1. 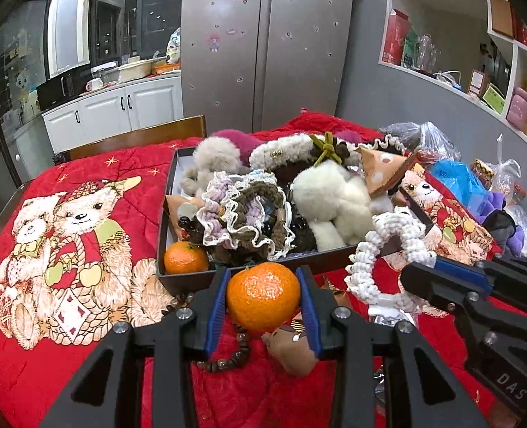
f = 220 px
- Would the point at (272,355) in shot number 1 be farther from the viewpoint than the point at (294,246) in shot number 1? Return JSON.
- {"estimate": false}
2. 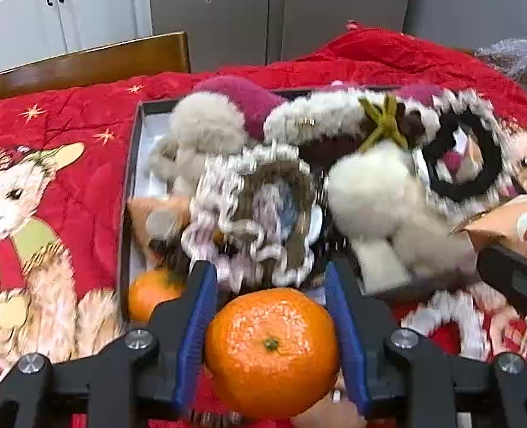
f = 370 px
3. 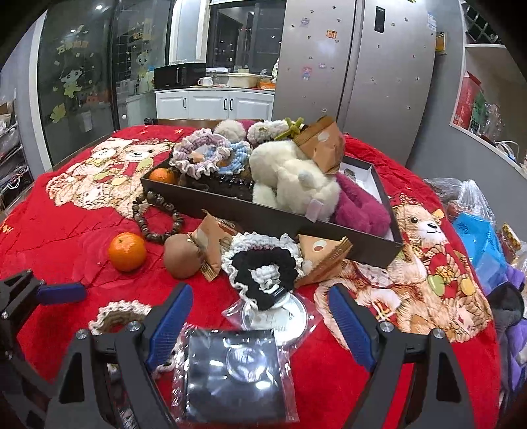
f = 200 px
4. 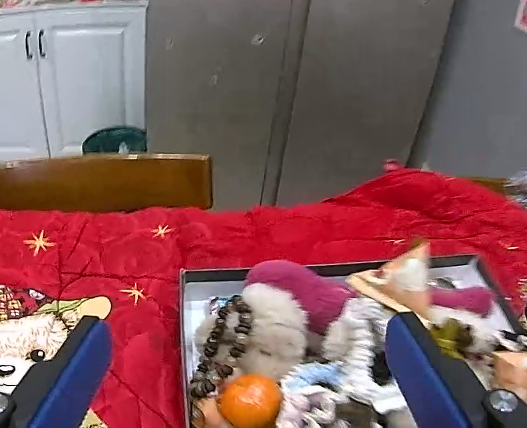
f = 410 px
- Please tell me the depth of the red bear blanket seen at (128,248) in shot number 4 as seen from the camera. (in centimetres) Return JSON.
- {"estimate_cm": 39.4}
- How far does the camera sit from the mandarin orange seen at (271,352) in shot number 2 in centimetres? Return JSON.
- {"estimate_cm": 8.5}
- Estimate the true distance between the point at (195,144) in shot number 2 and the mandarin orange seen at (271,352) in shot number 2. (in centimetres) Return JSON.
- {"estimate_cm": 18.6}
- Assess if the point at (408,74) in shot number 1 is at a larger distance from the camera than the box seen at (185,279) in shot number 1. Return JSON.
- {"estimate": true}
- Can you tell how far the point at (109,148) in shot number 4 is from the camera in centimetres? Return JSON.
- {"estimate_cm": 151.8}
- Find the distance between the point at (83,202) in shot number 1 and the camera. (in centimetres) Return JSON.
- {"estimate_cm": 25.3}
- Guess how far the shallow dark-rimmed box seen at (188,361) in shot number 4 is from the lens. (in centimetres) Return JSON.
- {"estimate_cm": 29.1}
